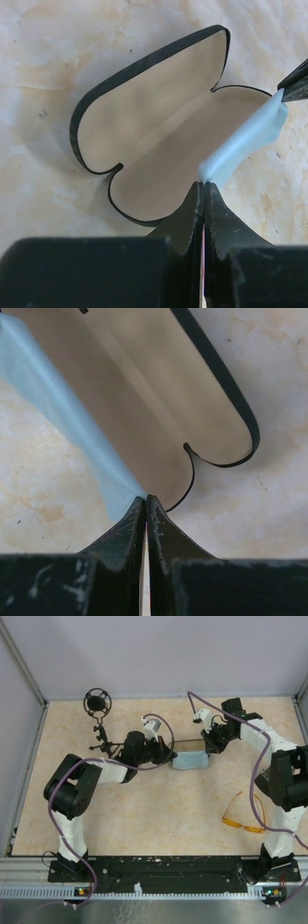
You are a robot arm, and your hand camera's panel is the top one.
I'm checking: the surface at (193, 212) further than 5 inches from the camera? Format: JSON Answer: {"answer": false}
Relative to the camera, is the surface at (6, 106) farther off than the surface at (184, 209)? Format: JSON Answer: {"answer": true}
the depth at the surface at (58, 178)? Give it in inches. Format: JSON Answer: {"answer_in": 7.3}
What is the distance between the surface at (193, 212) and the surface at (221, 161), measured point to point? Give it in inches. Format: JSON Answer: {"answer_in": 2.8}
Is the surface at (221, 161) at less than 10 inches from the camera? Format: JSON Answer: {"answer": true}
